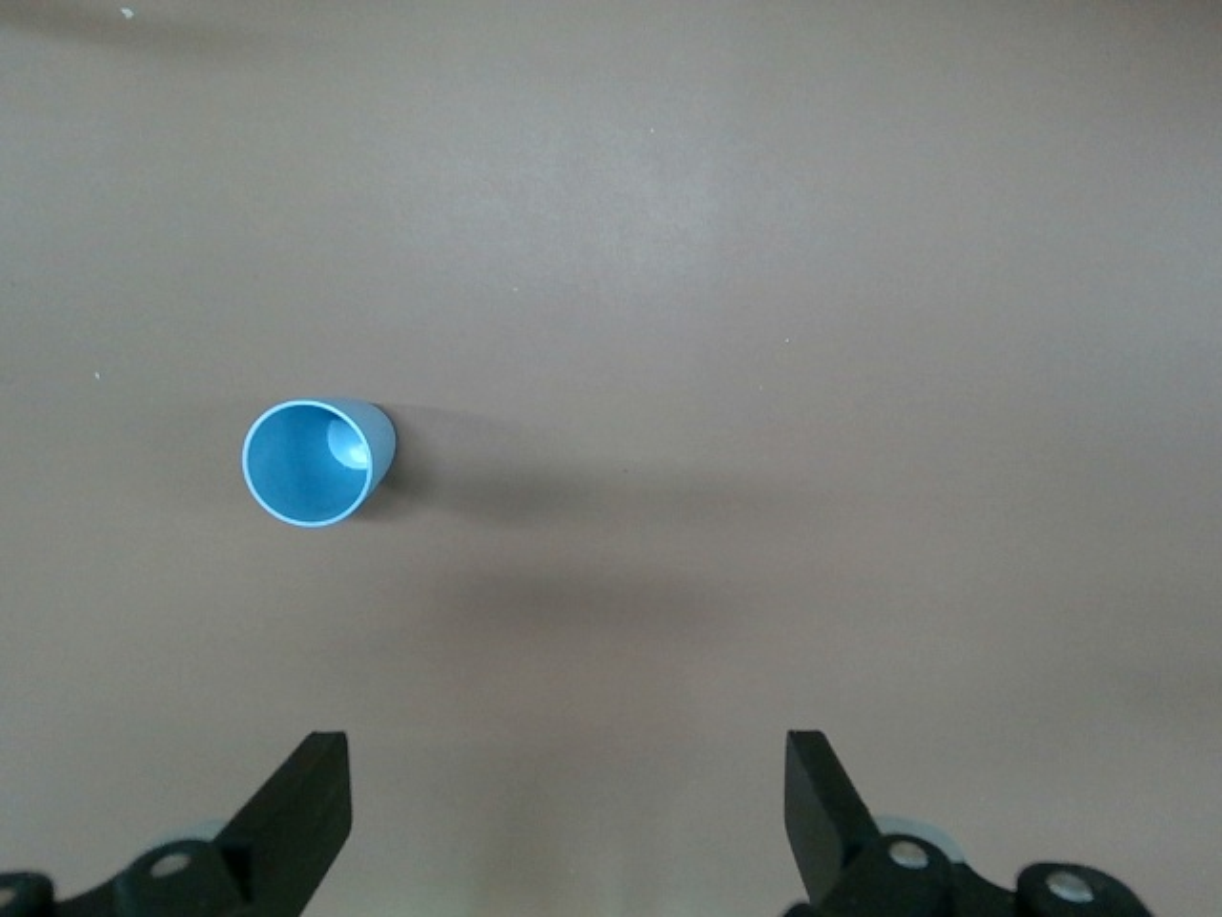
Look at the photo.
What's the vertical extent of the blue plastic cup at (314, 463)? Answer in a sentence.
In this pose, the height of the blue plastic cup at (314, 463) is 3.4 inches.
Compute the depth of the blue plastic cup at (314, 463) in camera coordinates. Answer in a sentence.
The scene depth at the blue plastic cup at (314, 463) is 20.9 inches.
